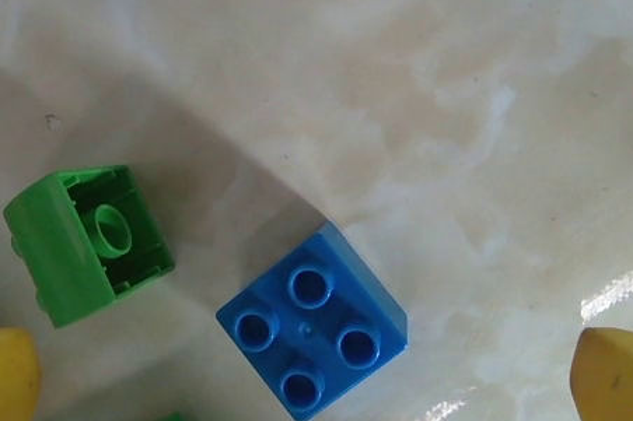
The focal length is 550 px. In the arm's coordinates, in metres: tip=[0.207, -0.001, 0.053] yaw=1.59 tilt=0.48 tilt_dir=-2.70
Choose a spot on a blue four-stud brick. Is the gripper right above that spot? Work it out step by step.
Blue four-stud brick: at (312, 322)
Where the gripper would land: (330, 311)
Error right in the picture ≈ -0.004 m
Error up in the picture ≈ -0.003 m
Picture right, in the arm's axes = (cos(yaw), sin(yaw)) = (cos(1.59), sin(1.59)) = (-0.019, 1.000)
Picture up, in the arm's axes = (-sin(yaw), cos(yaw)) = (-1.000, -0.019)
Move = error right · picture right + error up · picture up = -0.004 · (-0.019, 1.000) + (-0.003) · (-1.000, -0.019) = (0.003, -0.004) m
Target = tip + move = (0.207, -0.001) + (0.003, -0.004) = (0.210, -0.005) m
Distance to move = √(0.003² + (-0.004)²) = 0.005 m
Lined up (within 0.02 m)? 0.005 < 0.02, so yes
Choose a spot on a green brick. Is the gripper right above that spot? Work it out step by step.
Green brick: at (88, 242)
Where the gripper would land: (330, 311)
Error right in the picture ≈ -0.051 m
Error up in the picture ≈ 0.014 m
Picture right, in the arm's axes = (cos(yaw), sin(yaw)) = (cos(1.59), sin(1.59)) = (-0.019, 1.000)
Picture up, in the arm's axes = (-sin(yaw), cos(yaw)) = (-1.000, -0.019)
Move = error right · picture right + error up · picture up = -0.051 · (-0.019, 1.000) + 0.014 · (-1.000, -0.019) = (-0.013, -0.051) m
Target = tip + move = (0.207, -0.001) + (-0.013, -0.051) = (0.194, -0.052) m
Distance to move = √((-0.013)² + (-0.051)²) = 0.053 m
Lined up (within 0.02 m)? 0.053 ≥ 0.02, so no
